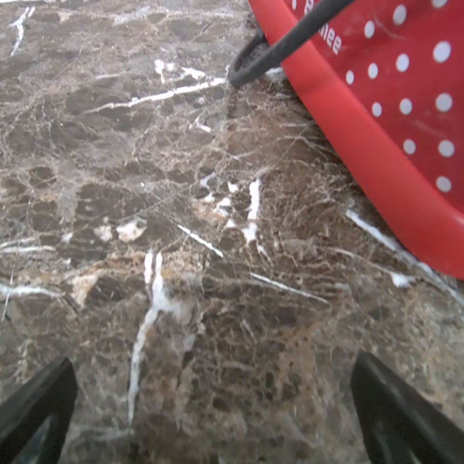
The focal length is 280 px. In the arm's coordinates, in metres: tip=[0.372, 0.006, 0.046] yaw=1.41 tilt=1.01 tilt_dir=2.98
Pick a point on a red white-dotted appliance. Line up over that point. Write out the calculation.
Red white-dotted appliance: at (454, 83)
Where the gripper would land: (215, 376)
Error right in the picture: about 0.088 m
Error up in the picture: about 0.084 m
Picture right, in the arm's axes = (cos(yaw), sin(yaw)) = (cos(1.41), sin(1.41)) = (0.160, 0.987)
Picture up, in the arm's axes = (-sin(yaw), cos(yaw)) = (-0.987, 0.160)
Move = error right * picture right + error up * picture up = 0.088 * (0.160, 0.987) + 0.084 * (-0.987, 0.160) = (-0.069, 0.100) m
Goal = tip + move = (0.372, 0.006) + (-0.069, 0.100) = (0.303, 0.106) m
Length of the move = sqrt((-0.069)^2 + 0.100^2) = 0.121 m
Lined up to begin with (within 0.02 m)? 0.121 >= 0.02, so no
